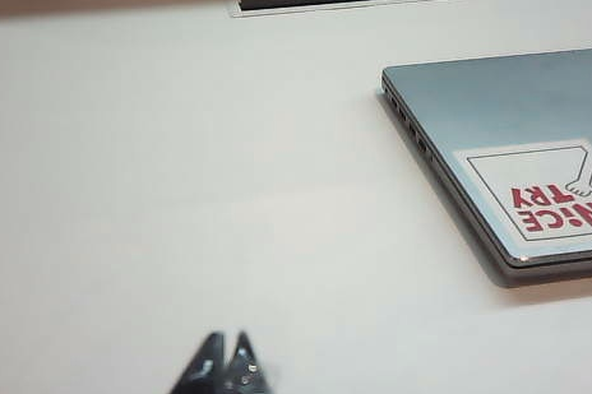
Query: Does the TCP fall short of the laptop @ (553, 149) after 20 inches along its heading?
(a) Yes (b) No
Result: b
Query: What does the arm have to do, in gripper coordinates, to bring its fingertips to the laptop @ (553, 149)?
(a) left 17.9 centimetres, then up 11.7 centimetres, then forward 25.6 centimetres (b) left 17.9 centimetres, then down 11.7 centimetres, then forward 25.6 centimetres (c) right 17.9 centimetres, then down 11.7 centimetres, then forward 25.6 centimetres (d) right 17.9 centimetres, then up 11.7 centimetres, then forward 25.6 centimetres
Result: c
